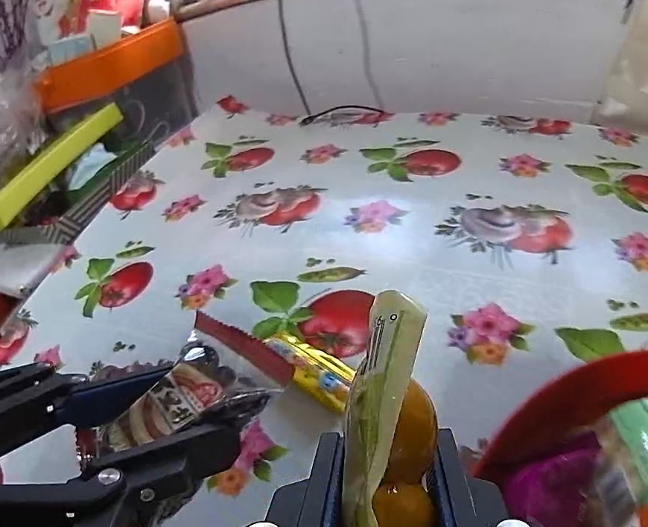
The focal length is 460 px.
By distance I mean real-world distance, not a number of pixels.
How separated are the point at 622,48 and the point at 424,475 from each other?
609mm

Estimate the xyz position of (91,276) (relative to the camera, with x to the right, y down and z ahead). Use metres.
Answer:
(-0.263, 0.007, 0.472)

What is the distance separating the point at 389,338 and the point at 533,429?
0.480 ft

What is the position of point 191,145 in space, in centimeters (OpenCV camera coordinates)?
(-19.7, -17.6, 64.5)

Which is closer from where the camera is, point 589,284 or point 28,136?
point 589,284

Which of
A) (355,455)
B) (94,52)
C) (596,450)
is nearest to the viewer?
(355,455)

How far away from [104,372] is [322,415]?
0.201 metres

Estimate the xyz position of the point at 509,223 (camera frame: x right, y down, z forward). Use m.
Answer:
(0.163, -0.039, 0.381)

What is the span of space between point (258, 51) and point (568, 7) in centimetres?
49.6

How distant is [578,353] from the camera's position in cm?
26.1

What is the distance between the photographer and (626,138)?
1.580 ft

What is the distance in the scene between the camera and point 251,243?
1.439 feet

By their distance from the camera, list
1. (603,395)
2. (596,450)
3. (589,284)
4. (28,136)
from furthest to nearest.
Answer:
(28,136)
(589,284)
(603,395)
(596,450)

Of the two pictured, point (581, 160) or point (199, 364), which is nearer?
point (199, 364)

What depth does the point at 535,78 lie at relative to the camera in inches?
22.16

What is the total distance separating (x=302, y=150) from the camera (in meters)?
0.588

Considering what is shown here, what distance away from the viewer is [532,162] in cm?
46.1

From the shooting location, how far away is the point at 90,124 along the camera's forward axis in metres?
0.632

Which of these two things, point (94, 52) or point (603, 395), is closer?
point (603, 395)

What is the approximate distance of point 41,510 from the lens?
0.322ft

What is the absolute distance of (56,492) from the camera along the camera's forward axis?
0.341 ft

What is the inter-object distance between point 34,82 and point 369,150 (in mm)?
643

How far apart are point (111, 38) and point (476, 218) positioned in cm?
62.1
